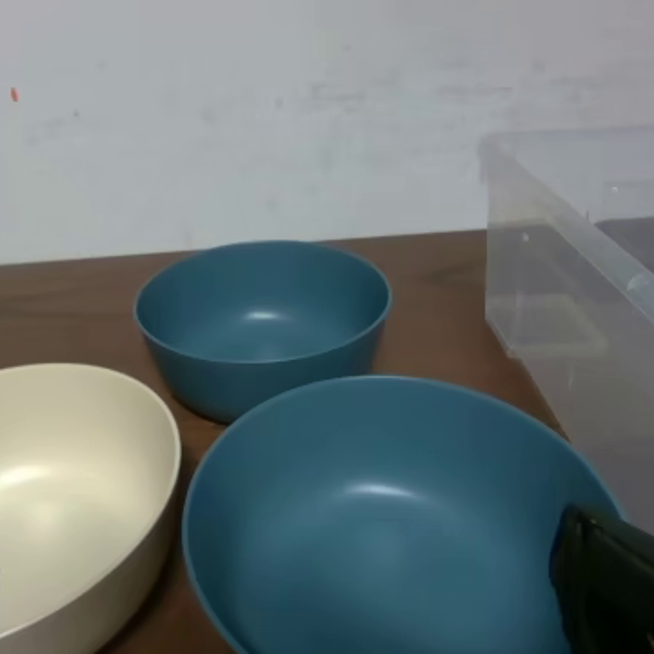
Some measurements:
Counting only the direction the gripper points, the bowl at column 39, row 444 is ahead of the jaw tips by 20.0 cm.
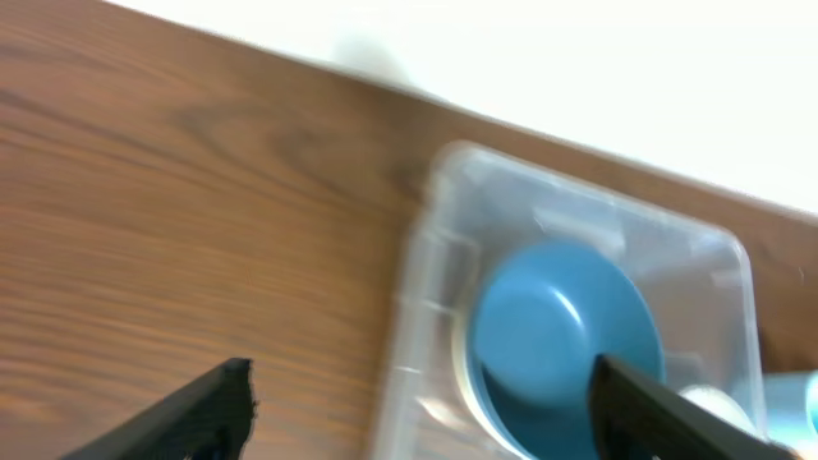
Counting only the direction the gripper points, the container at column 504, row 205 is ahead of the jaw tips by 22.6 cm.
